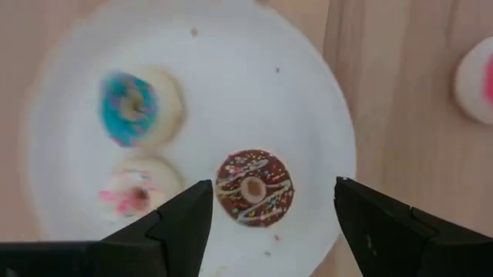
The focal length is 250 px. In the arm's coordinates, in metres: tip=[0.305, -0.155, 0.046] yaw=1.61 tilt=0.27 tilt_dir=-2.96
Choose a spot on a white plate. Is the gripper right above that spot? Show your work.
White plate: pixel (259, 108)
Where the gripper would land: (268, 170)
Error right in the image ~ -0.006 m
Error up in the image ~ 0.035 m
Image right, in the arm's axes = (cos(yaw), sin(yaw)) = (cos(1.61), sin(1.61)) = (-0.039, 0.999)
Image up, in the arm's axes = (-sin(yaw), cos(yaw)) = (-0.999, -0.039)
Move = error right * image right + error up * image up = -0.006 * (-0.039, 0.999) + 0.035 * (-0.999, -0.039) = (-0.035, -0.007) m
New position = tip + move = (0.305, -0.155) + (-0.035, -0.007) = (0.270, -0.162) m
Length of the move = sqrt((-0.035)**2 + (-0.007)**2) = 0.036 m
Lined up (within 0.02 m)? 0.036 >= 0.02, so no
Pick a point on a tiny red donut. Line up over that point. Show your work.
Tiny red donut: pixel (254, 183)
Where the gripper would land: (268, 170)
Error right in the image ~ -0.008 m
Error up in the image ~ -0.008 m
Image right, in the arm's axes = (cos(yaw), sin(yaw)) = (cos(1.61), sin(1.61)) = (-0.039, 0.999)
Image up, in the arm's axes = (-sin(yaw), cos(yaw)) = (-0.999, -0.039)
Move = error right * image right + error up * image up = -0.008 * (-0.039, 0.999) + (-0.008) * (-0.999, -0.039) = (0.008, -0.008) m
New position = tip + move = (0.305, -0.155) + (0.008, -0.008) = (0.313, -0.163) m
Length of the move = sqrt(0.008**2 + (-0.008)**2) = 0.011 m
Lined up already (within 0.02 m)? 0.011 < 0.02, so yes
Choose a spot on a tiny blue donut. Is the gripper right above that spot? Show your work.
Tiny blue donut: pixel (129, 99)
Where the gripper would land: (268, 170)
Error right in the image ~ -0.080 m
Error up in the image ~ 0.040 m
Image right, in the arm's axes = (cos(yaw), sin(yaw)) = (cos(1.61), sin(1.61)) = (-0.039, 0.999)
Image up, in the arm's axes = (-sin(yaw), cos(yaw)) = (-0.999, -0.039)
Move = error right * image right + error up * image up = -0.080 * (-0.039, 0.999) + 0.040 * (-0.999, -0.039) = (-0.037, -0.081) m
New position = tip + move = (0.305, -0.155) + (-0.037, -0.081) = (0.268, -0.236) m
Length of the move = sqrt((-0.037)**2 + (-0.081)**2) = 0.089 m
Lined up (within 0.02 m)? 0.089 >= 0.02, so no
